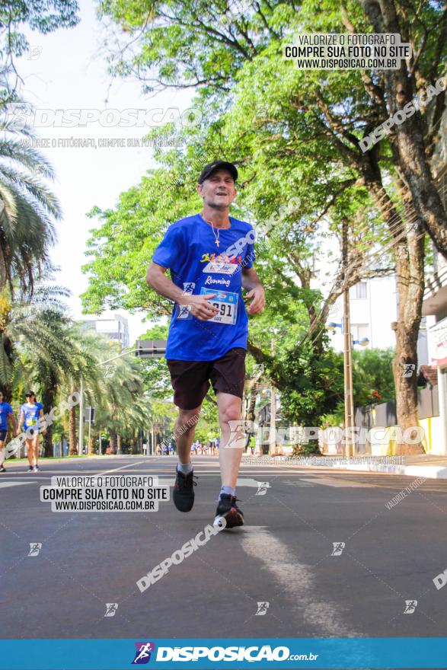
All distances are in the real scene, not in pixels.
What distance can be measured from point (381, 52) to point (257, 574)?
1248 centimetres

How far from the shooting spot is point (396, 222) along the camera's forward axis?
17.8m

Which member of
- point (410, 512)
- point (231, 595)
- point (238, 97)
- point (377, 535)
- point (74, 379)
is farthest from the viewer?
point (74, 379)

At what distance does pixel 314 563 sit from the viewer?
3.46 metres

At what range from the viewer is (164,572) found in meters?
3.24

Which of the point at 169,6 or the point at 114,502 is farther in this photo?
the point at 169,6

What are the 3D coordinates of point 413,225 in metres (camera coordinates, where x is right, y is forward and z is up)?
(4.27, 17.64, 2.46)

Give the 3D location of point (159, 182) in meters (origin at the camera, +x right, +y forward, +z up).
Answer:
(-1.71, 20.94, 4.08)

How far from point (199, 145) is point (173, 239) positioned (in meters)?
14.9

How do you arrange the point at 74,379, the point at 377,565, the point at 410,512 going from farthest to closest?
the point at 74,379, the point at 410,512, the point at 377,565

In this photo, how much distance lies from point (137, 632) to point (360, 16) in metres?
14.9

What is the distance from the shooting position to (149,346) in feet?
129

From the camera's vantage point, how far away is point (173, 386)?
16.7 ft

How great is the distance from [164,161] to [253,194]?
14.5 feet

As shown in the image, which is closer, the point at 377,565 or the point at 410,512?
the point at 377,565

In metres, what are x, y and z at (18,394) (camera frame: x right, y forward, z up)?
(-9.24, 35.38, -2.70)

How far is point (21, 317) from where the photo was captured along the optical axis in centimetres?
3066

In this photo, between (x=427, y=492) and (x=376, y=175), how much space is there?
35.4 feet

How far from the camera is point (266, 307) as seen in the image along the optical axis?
28734 millimetres

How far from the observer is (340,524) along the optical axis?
4855 mm

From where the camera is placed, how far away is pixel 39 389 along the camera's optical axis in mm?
36344

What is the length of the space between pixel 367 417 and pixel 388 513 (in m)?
32.0

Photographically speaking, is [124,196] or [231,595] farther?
[124,196]
